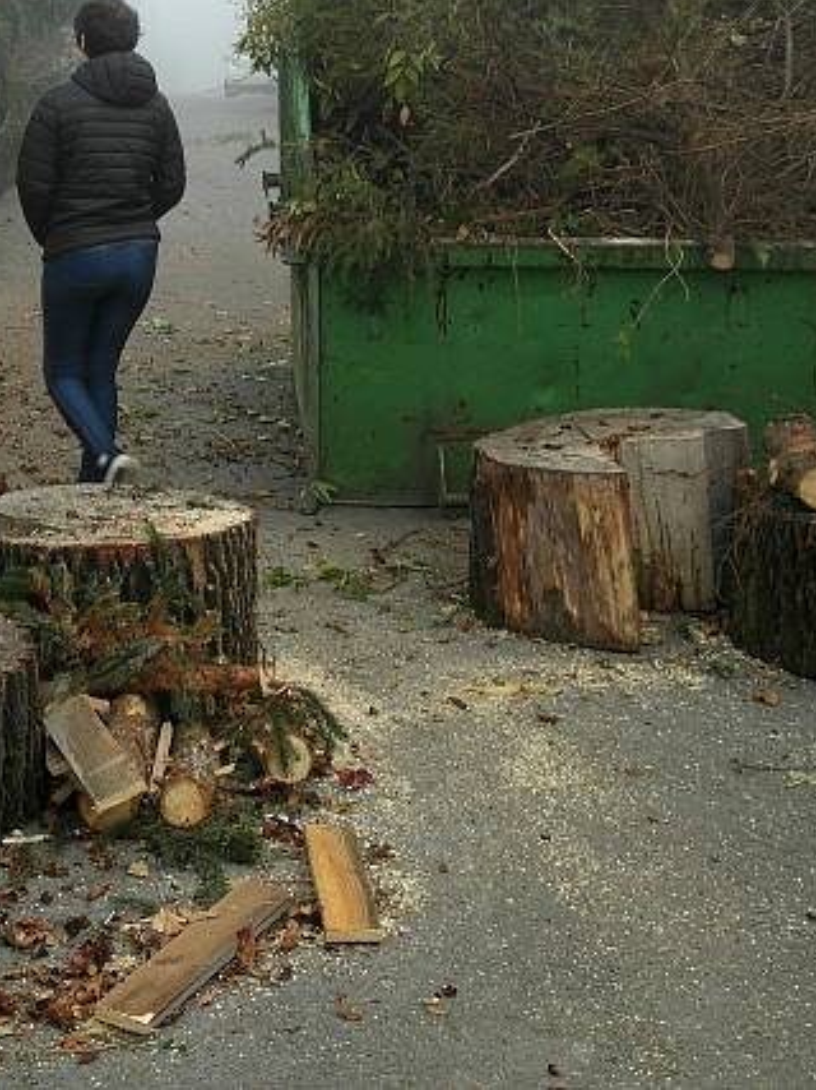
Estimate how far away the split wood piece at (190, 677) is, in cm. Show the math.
Opposite edges: (134, 676), (264, 678)
Actual size ≈ 33.6 cm
Size in pixels = √((264 - 134)² + (678 - 676)²) = 130 px
Focal length ≈ 2030 px
Depth = focal length × actual size / size in pixels = 2030 × 33.6 / 130 = 524.7 cm
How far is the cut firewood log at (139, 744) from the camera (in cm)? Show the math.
Opposite edges: (109, 700), (156, 769)
Actual size ≈ 21.3 cm
Size in pixels = √((156 - 109)² + (769 - 700)²) = 83 px
Depth = focal length × actual size / size in pixels = 2030 × 21.3 / 83 = 521.0 cm
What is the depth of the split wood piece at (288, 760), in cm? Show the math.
Opposite edges: (256, 757), (317, 757)
Actual size ≈ 16.0 cm
Size in pixels = 317 - 256 = 61 px
Depth = focal length × actual size / size in pixels = 2030 × 16.0 / 61 = 532.5 cm
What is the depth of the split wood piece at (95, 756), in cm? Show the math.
Opposite edges: (62, 697), (125, 808)
Actual size ≈ 31.5 cm
Size in pixels = √((125 - 62)² + (808 - 697)²) = 128 px
Depth = focal length × actual size / size in pixels = 2030 × 31.5 / 128 = 499.6 cm
